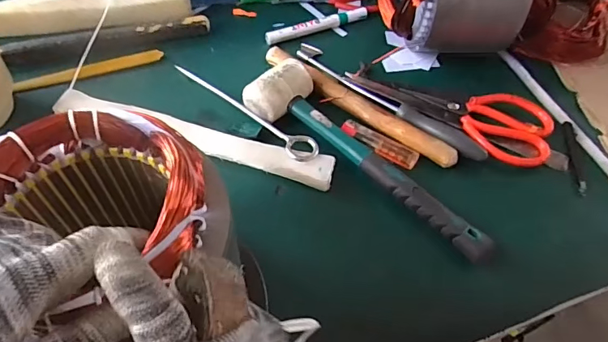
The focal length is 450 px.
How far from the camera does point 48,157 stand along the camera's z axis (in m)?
0.286

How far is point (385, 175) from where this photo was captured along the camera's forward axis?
0.439 meters

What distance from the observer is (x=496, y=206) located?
0.453 metres

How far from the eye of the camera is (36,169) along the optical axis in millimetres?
282

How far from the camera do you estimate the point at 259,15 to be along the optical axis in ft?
1.994

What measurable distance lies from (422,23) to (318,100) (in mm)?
145

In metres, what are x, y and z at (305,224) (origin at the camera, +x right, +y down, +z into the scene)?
(0.001, 0.051, 0.435)

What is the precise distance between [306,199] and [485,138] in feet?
0.692

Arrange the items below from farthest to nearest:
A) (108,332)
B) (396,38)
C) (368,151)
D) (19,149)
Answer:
(396,38)
(368,151)
(19,149)
(108,332)

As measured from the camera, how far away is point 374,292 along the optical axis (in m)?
0.404

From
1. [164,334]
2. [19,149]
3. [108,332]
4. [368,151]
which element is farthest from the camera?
[368,151]

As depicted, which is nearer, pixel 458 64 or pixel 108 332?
pixel 108 332

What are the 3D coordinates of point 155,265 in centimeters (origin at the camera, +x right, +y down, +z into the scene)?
(-7.4, 4.7, 22.3)

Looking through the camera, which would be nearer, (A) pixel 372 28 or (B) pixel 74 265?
(B) pixel 74 265

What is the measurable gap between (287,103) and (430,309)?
24.7 centimetres

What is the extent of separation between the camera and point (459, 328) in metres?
0.378

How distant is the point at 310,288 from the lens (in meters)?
0.406

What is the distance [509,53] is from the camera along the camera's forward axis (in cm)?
57.5

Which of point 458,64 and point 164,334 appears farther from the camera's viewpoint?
point 458,64

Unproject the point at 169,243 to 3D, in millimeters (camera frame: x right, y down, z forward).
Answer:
(-69, 37, 231)

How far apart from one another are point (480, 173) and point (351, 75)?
0.595 feet

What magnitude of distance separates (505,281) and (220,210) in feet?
0.886

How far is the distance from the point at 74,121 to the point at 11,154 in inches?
1.53
